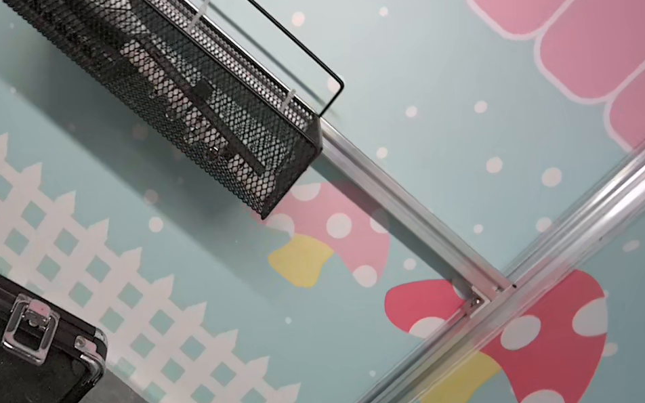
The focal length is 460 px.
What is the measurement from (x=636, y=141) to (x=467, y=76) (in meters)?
0.203

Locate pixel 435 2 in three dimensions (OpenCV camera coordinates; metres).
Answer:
(0.116, -0.209, 0.616)

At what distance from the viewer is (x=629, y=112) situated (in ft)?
2.173

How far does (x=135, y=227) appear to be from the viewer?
0.610 m

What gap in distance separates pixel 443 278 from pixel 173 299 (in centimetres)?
37.1

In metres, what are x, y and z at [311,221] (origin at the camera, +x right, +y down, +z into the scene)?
(-0.020, 0.026, 0.641)

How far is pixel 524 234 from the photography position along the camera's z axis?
67.7cm

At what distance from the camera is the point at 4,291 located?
0.215 meters

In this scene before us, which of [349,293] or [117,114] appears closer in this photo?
[117,114]

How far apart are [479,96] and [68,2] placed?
1.562 feet

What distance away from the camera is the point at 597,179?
2.206 ft

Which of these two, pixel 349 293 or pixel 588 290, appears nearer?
pixel 588 290

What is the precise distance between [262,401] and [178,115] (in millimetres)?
454

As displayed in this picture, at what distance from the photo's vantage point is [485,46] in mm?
631

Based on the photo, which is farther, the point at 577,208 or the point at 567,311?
the point at 577,208

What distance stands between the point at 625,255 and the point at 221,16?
0.512 metres

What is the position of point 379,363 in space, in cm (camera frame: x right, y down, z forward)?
(7.6, 22.0, 69.3)

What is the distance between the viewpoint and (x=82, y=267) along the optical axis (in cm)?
60.8

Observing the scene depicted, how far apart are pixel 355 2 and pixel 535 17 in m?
0.197

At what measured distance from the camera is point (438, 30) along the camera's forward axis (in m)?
0.622

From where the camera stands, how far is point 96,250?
0.607 m
